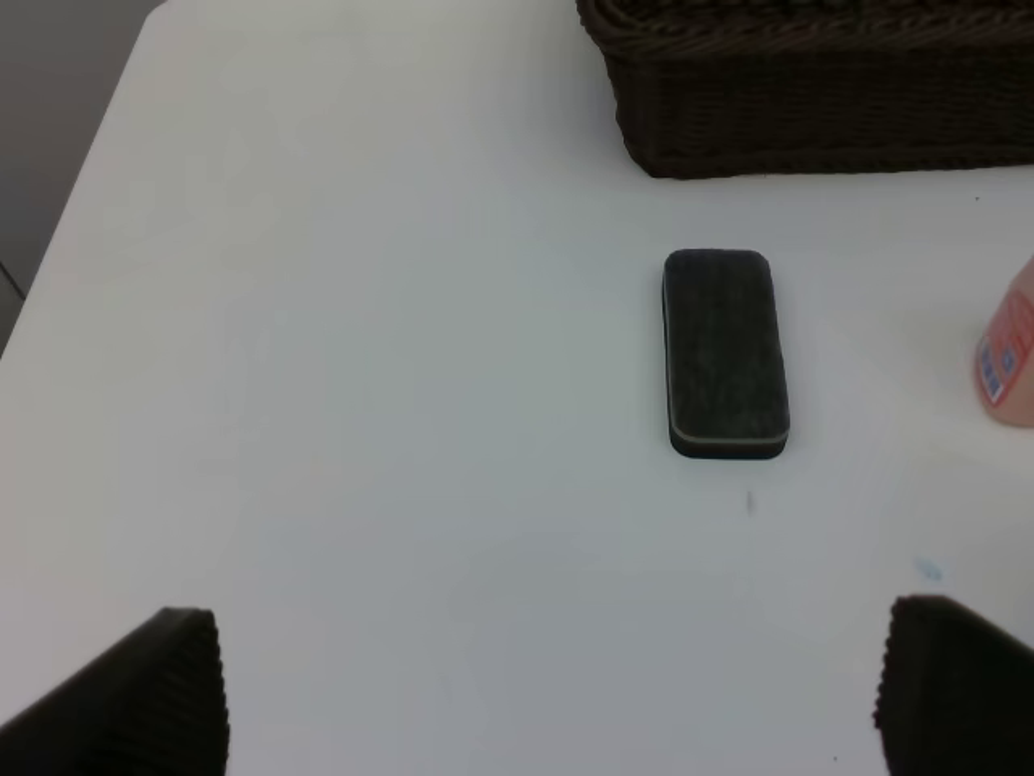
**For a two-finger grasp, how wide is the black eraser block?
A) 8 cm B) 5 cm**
B)

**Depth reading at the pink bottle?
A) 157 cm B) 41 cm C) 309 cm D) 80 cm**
B)

